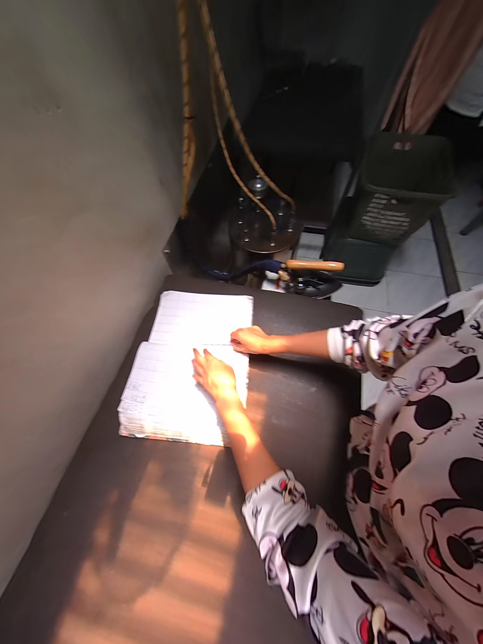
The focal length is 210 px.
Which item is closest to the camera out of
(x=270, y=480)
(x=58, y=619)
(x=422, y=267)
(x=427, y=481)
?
(x=427, y=481)

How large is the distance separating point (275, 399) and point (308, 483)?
0.642 ft

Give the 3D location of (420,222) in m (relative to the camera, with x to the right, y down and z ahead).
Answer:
(0.950, -0.526, 1.112)

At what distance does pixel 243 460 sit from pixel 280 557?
11.4 centimetres

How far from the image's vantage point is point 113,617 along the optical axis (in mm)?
394

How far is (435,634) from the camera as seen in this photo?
14.3 cm

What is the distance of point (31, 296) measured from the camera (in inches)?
15.69

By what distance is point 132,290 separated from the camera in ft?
2.102

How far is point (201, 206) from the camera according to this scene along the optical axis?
1121 mm

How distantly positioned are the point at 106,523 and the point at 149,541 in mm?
105

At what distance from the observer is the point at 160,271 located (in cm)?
74.9

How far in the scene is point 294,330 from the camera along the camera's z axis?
0.649 metres

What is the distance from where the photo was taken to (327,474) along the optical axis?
0.491 m

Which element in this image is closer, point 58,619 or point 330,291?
point 58,619

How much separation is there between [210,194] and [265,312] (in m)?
0.751

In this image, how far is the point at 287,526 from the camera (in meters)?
0.245

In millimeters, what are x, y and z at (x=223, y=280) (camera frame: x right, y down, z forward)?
(-80, -186, 930)

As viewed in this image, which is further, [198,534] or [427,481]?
[198,534]

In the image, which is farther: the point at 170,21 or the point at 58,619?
the point at 170,21

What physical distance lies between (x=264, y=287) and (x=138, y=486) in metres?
0.669

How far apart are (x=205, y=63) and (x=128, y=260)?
30.48 inches

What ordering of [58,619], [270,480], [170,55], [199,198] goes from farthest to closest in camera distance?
[199,198]
[170,55]
[58,619]
[270,480]

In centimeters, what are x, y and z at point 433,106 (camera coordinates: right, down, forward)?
(111.5, -125.3, 121.8)
